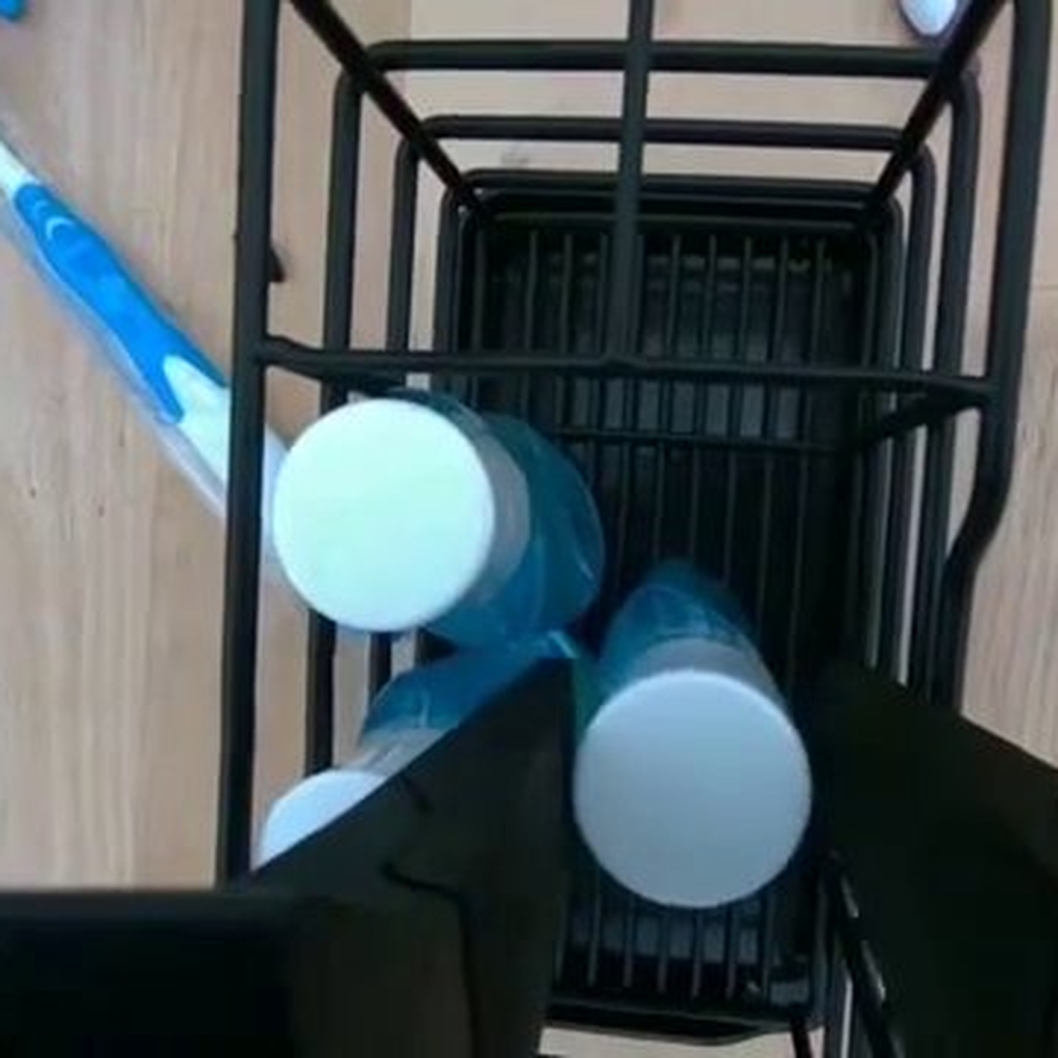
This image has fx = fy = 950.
Which half of a mirrored copy of this photo contains the white cap @ (695, 794), left or right?
Options: right | left
left
Which direction, left or right, would you tug the white cap @ (695, 794) to get it farther from the middle of the image?
Options: right | left
right
